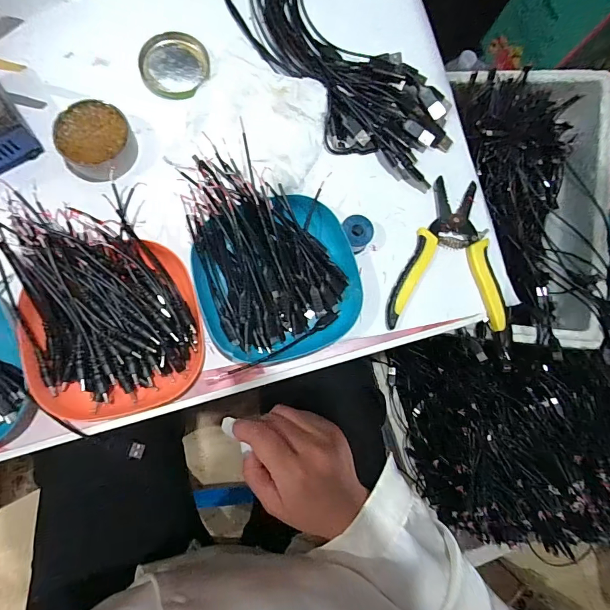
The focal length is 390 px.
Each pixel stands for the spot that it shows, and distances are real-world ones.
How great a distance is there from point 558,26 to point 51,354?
0.808 meters

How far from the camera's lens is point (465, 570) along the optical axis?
0.351 m

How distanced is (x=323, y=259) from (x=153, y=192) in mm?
172

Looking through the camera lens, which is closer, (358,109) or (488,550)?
(358,109)

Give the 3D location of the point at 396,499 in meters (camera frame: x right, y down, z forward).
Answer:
(0.082, 0.174, 0.356)

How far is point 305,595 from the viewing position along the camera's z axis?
0.270 meters

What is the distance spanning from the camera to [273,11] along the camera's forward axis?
401 millimetres

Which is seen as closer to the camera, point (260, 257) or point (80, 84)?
point (260, 257)

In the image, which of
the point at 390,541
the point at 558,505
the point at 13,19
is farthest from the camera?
the point at 558,505

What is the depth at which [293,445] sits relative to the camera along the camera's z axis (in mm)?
312

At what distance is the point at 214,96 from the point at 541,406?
624 millimetres

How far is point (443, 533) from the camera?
38.3 cm

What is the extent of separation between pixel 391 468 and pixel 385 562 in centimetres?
7.8

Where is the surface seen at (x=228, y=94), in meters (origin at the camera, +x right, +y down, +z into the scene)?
(-0.074, -0.205, 0.376)

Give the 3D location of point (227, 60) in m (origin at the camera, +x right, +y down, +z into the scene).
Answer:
(-0.077, -0.242, 0.382)

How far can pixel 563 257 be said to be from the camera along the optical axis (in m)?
0.596

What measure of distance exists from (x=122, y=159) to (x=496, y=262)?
1.227 feet

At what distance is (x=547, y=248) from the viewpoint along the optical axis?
619mm

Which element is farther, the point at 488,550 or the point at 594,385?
the point at 488,550

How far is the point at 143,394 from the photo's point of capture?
1.082 feet

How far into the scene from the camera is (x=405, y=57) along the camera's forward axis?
1.278 ft

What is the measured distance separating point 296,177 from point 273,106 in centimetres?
7.7

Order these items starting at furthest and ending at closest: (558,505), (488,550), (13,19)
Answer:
(488,550), (558,505), (13,19)
